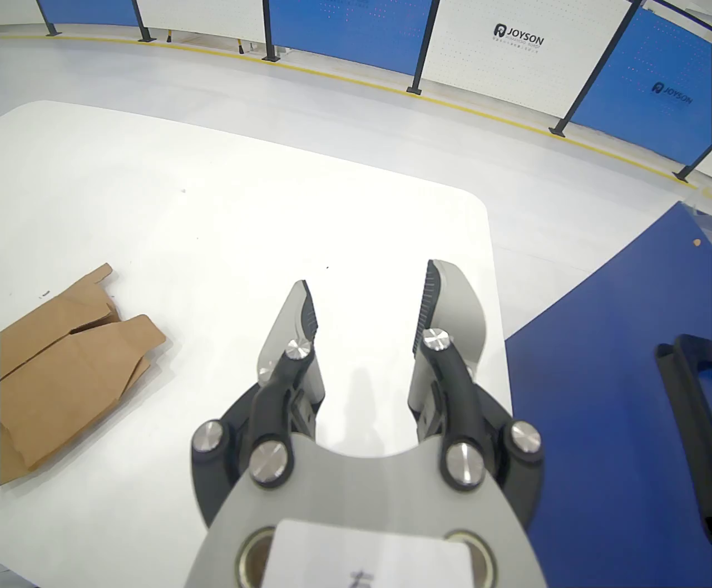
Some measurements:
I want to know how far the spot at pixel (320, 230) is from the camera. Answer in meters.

0.384

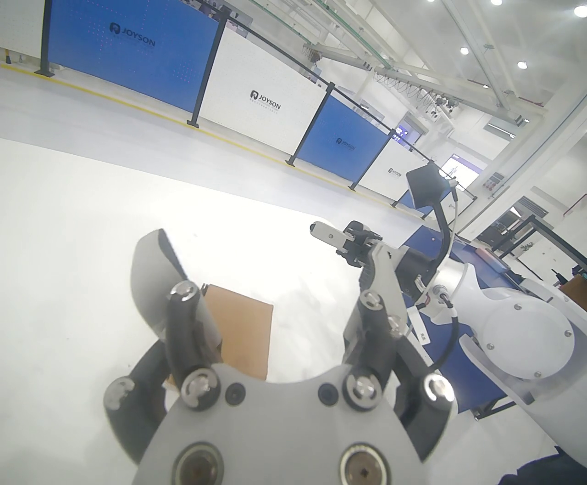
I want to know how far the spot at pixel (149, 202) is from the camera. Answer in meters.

0.411

